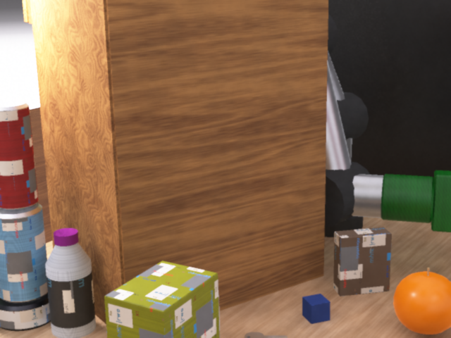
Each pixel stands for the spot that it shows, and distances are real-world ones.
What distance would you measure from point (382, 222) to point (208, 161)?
1.632ft

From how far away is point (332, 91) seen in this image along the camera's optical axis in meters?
1.181

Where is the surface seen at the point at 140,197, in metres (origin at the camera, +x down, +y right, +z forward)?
(0.034, -0.102, 0.883)

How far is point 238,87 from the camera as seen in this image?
3.054ft

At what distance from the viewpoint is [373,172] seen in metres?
1.554

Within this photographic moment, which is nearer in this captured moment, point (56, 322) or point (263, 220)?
point (56, 322)

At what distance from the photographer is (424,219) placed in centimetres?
108.6

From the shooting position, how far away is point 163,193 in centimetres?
90.0

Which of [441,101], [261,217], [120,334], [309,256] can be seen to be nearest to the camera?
[120,334]

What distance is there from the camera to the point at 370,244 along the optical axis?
39.93 inches

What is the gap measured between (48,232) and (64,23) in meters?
2.622

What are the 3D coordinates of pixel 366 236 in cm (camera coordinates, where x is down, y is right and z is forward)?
(9.3, 19.4, 101.0)

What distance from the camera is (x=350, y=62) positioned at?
1.524 meters

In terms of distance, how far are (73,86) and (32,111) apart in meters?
5.477

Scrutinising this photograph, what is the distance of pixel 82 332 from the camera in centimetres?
93.0

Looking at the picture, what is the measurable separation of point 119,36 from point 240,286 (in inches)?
15.16
